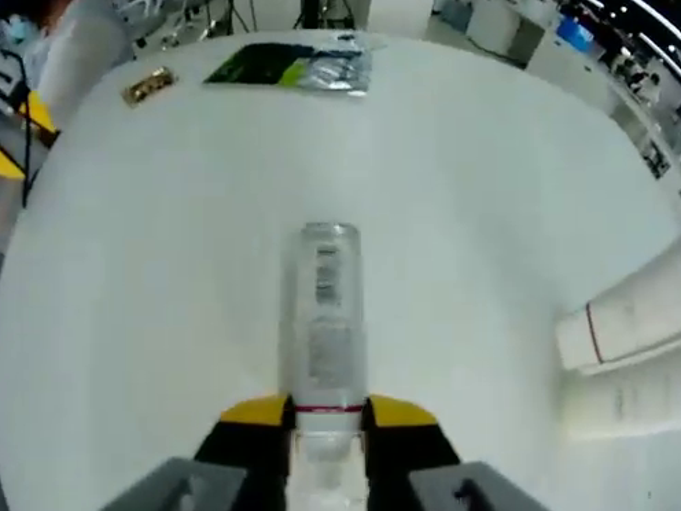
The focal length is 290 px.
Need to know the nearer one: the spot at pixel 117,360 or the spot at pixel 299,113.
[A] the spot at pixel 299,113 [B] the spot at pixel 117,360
B

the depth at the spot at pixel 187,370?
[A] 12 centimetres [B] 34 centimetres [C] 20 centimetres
A

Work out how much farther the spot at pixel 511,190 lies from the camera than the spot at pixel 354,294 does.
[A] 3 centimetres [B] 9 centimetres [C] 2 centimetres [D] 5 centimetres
B

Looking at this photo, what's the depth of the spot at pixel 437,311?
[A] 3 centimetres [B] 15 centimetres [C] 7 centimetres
B

